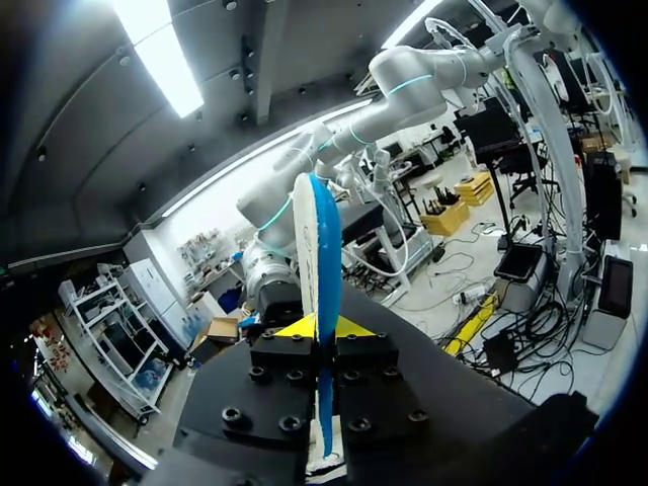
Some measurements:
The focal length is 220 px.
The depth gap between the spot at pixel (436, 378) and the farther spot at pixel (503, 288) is 0.50 meters.
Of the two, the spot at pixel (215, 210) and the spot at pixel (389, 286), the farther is the spot at pixel (215, 210).
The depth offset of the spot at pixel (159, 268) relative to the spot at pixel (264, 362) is 3.33 meters.
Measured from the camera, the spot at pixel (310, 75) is 3.50 meters away.
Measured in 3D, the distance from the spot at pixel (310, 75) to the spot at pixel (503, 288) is 4.69 meters.
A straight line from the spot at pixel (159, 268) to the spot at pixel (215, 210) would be 1.83 meters long.
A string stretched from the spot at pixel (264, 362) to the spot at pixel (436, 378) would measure 0.28 meters.
